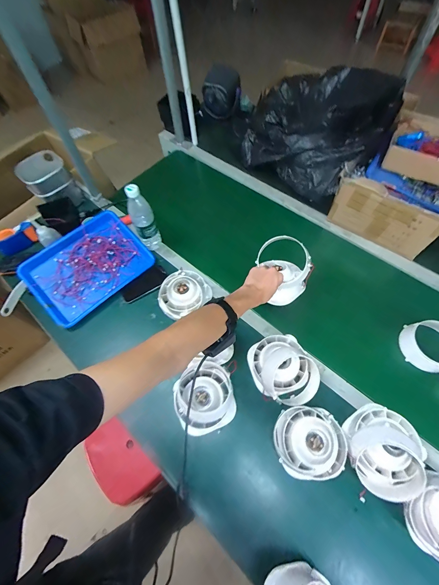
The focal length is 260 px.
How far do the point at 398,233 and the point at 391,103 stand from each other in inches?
15.35

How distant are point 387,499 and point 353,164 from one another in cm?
81.4

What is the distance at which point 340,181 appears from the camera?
0.743m

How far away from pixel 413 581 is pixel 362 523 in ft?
0.342

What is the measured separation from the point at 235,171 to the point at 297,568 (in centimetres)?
111.8

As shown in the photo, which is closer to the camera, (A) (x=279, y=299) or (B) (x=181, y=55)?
(A) (x=279, y=299)

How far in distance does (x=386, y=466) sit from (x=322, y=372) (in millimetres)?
212

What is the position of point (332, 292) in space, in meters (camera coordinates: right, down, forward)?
(0.338, 0.001, 0.775)

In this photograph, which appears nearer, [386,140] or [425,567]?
[425,567]

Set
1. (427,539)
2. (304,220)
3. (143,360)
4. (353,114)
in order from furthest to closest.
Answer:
(304,220) → (353,114) → (427,539) → (143,360)

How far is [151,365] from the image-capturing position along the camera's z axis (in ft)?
1.056

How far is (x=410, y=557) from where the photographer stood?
483mm

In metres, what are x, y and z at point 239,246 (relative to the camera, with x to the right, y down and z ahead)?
(0.078, -0.176, 0.993)

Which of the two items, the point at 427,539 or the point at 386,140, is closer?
the point at 427,539

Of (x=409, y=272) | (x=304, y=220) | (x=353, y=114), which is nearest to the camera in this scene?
(x=353, y=114)

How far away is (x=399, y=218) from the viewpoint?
70.5cm

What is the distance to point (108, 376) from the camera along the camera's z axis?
0.283 meters

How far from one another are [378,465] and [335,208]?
0.683 m

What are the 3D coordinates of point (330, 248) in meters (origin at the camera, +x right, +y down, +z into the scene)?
(0.384, -0.154, 0.896)

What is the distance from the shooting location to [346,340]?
0.761 m

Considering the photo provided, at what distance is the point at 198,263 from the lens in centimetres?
97.4

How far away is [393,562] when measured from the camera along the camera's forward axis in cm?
48.6

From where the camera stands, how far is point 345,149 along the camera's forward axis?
75.4 cm
